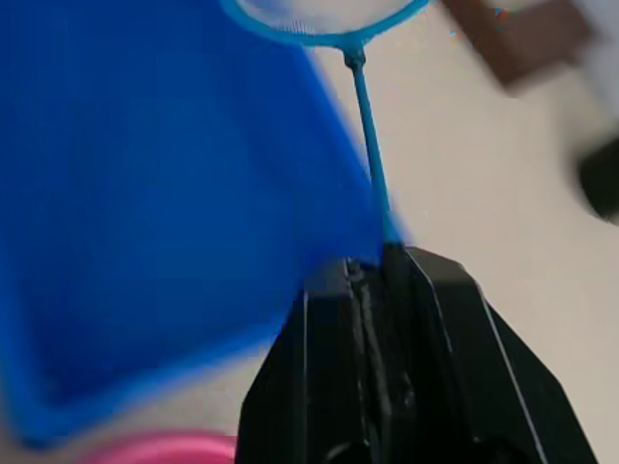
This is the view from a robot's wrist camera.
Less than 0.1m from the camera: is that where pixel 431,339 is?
Yes

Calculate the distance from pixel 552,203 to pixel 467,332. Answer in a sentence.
The estimated distance from pixel 467,332 to pixel 552,203 is 0.419m.

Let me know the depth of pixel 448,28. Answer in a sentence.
The camera sees pixel 448,28 at a depth of 0.479m.

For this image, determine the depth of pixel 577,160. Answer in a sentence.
From the lens, pixel 577,160 is about 0.493m away.

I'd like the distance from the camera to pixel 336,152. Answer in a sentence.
The picture puts pixel 336,152 at a depth of 0.285m.

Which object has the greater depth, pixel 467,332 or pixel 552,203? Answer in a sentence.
Between pixel 467,332 and pixel 552,203, the greater distance from the camera belongs to pixel 552,203.

